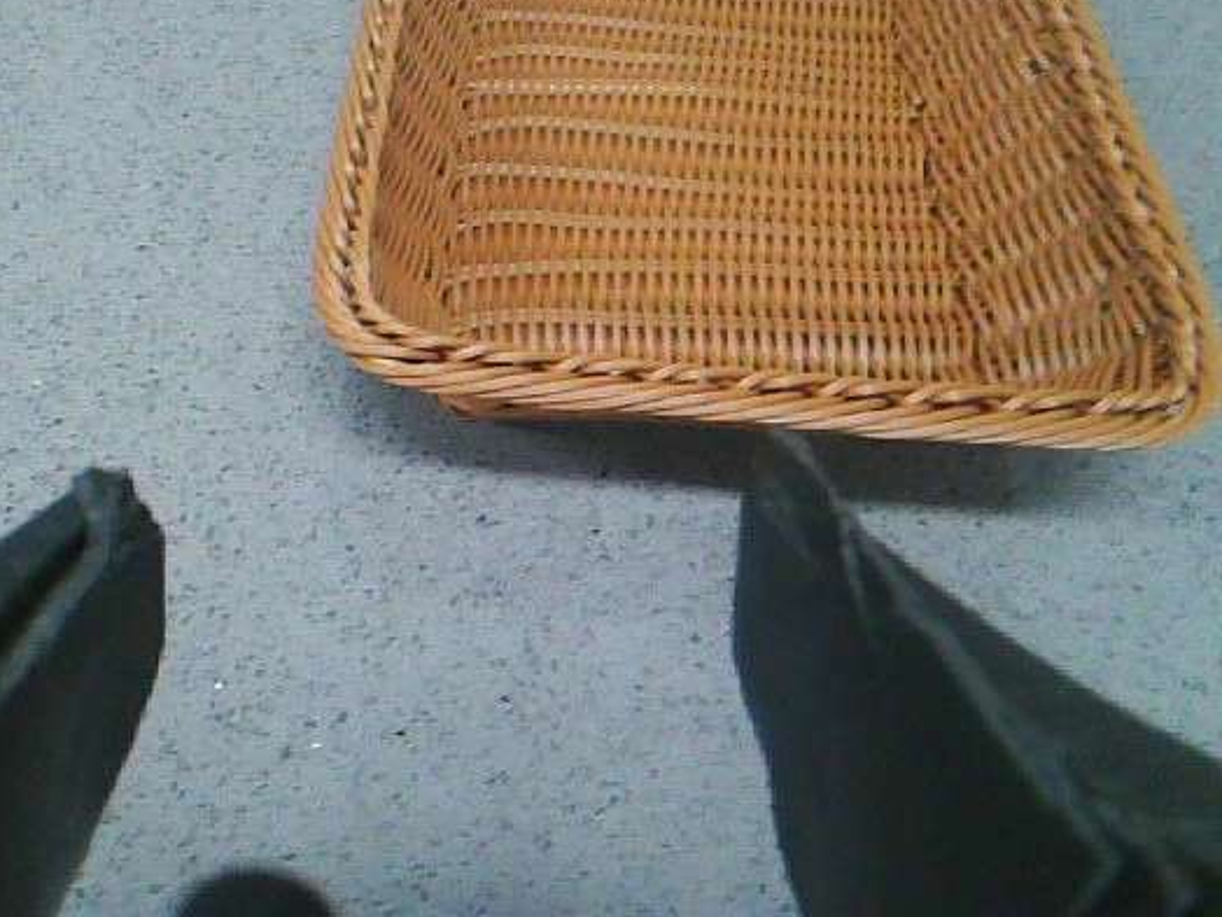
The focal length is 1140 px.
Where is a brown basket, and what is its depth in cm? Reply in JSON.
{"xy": [738, 124], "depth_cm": 41.7}
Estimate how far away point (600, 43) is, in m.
0.442
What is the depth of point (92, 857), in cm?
27.3
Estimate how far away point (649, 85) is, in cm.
42.6
